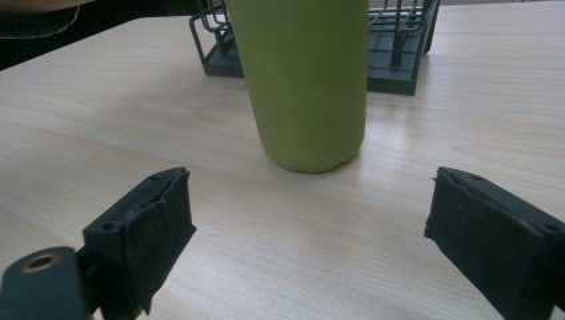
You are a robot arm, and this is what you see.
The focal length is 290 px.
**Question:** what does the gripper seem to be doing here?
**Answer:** it seems to be reaching toward or letting go of something tall and rounded that stands on the table.

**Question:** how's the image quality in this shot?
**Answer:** it's a bit soft and grainy, but the main things are still easy to make out.

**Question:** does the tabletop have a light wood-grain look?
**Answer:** yes, it's a pale surface with a wood-grain pattern.

**Question:** How much further from the lens than the spot at pixel <303, 82> is the spot at pixel <129, 83>? Answer in a sentence.
**Answer:** The spot at pixel <129, 83> sits 202 mm further back.

